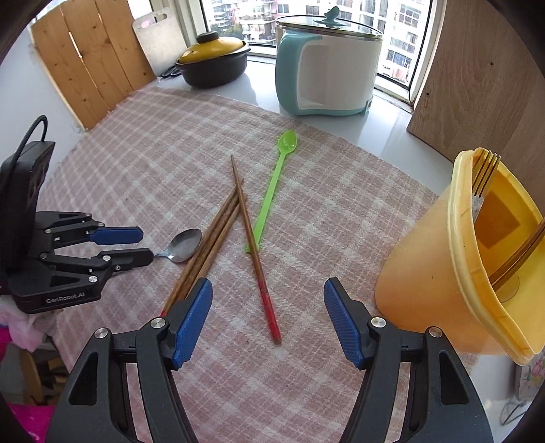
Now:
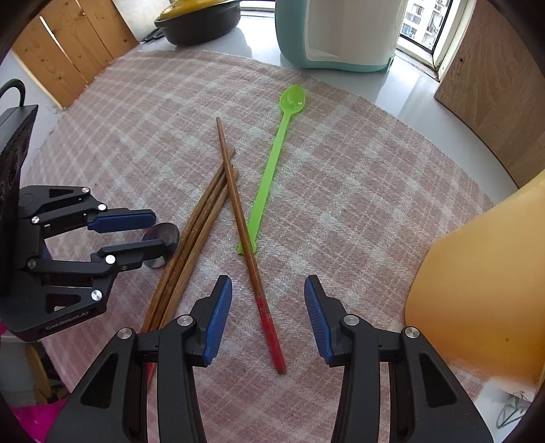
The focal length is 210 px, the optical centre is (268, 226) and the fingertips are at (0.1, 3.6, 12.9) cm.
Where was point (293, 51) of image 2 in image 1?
[288, 102]
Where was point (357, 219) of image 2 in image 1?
[333, 228]
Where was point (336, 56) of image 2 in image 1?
[322, 104]
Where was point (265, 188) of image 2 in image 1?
[266, 207]
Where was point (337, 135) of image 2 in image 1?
[319, 169]
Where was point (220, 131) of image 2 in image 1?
[234, 165]
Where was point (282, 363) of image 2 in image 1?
[278, 335]
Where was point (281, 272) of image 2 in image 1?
[277, 265]
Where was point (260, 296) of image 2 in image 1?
[262, 282]
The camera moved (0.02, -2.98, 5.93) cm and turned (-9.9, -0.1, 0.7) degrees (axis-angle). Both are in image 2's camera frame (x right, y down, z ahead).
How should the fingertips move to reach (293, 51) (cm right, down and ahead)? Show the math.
In image 1: (288, 102)
Lens distortion: too large to triangulate
Depth ≈ 15.9 cm
Right of the camera ≈ 2.5 cm
Down from the camera ≈ -17.9 cm
From the fingertips = (right, down, depth) - fingertips = (2.5, -17.9, 15.9) - (0.1, 3.6, 12.9) = (2.4, -21.5, 3.0) cm
Would the fingertips close on that exact spot? no
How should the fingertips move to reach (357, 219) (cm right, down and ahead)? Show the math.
In image 1: (333, 228)
Lens distortion: small
With the camera's turn undone = (333, 228) rotated by (9.9, 0.1, -0.7) degrees = (334, 191)
Shift in y = 191 - 219 = -28 px
Pixels from centre = 191 - 226 = -35 px
Depth = (focal length * move down - pixels from centre * move ahead) / shift = (210 * (-2.98) - (-35) * 5.93) / (-28) = (-625.8 - (-207.55)) / (-28) = -418.25 / (-28) = 14.9 cm
Right of the camera ≈ 6.8 cm
Down from the camera ≈ -0.5 cm
From the fingertips = (right, down, depth) - fingertips = (6.8, -0.5, 14.9) - (0.1, 3.6, 12.9) = (6.7, -4.1, 2.0) cm
Would the fingertips close on that exact spot? no
